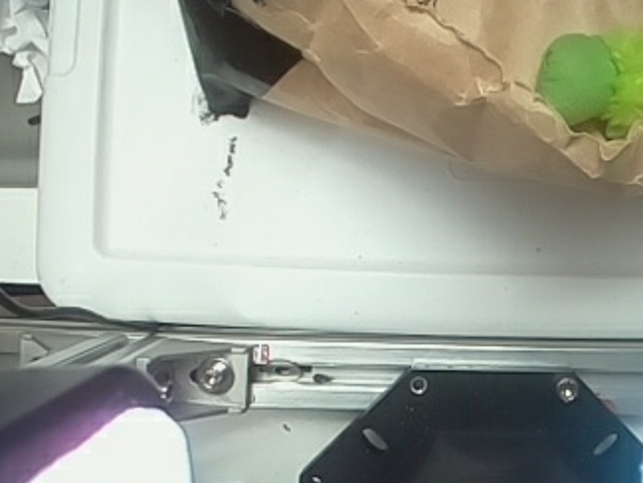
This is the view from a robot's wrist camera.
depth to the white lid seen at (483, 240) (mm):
276
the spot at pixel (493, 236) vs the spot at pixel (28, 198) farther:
spot at pixel (28, 198)
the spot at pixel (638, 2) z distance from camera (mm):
267
